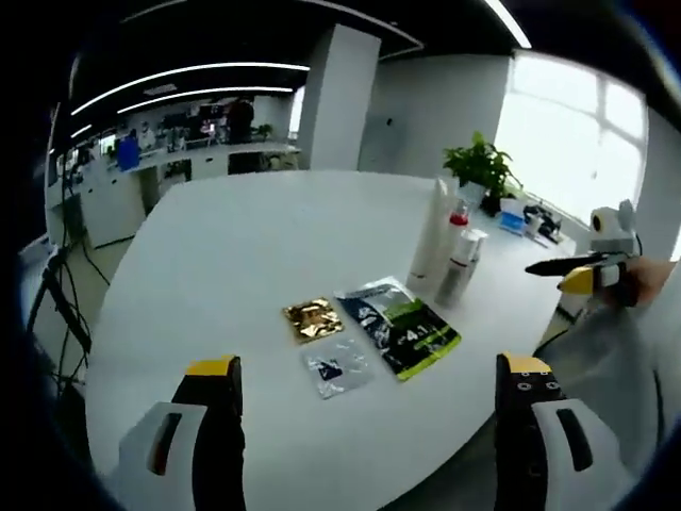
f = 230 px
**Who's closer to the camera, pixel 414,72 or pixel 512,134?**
That would be pixel 512,134.

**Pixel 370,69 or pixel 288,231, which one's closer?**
I'd say pixel 288,231.

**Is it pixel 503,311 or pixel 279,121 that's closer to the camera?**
Pixel 503,311 is closer to the camera.

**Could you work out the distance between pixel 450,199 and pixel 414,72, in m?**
About 3.24 m apart.

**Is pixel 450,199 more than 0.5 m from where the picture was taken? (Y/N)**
N

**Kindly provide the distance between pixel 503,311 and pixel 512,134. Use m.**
Just about 2.33 m.

